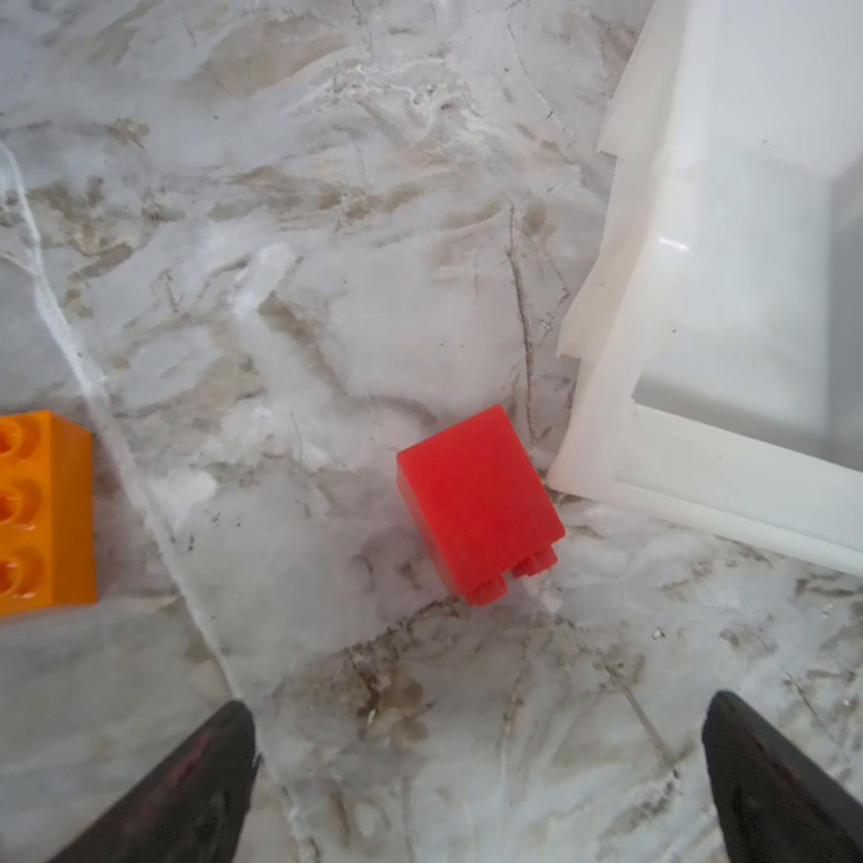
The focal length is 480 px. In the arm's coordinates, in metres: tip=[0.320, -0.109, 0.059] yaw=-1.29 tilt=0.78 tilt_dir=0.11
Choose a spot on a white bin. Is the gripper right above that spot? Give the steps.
White bin: pixel (857, 336)
Going straight down, the gripper lands at: (443, 694)
Offset right in the picture: about 0.153 m
Offset up in the picture: about 0.113 m
Picture right, in the arm's axes = (cos(yaw), sin(yaw)) = (cos(-1.29), sin(-1.29)) = (0.277, -0.961)
Picture up, in the arm's axes = (-sin(yaw), cos(yaw)) = (0.961, 0.277)
Move = offset right * picture right + offset up * picture up = 0.153 * (0.277, -0.961) + 0.113 * (0.961, 0.277) = (0.151, -0.116) m
Target = tip + move = (0.320, -0.109) + (0.151, -0.116) = (0.471, -0.225) m
Distance to move = sqrt(0.151^2 + (-0.116)^2) = 0.190 m
Lined up (within 0.02 m)? 0.190 >= 0.02, so no
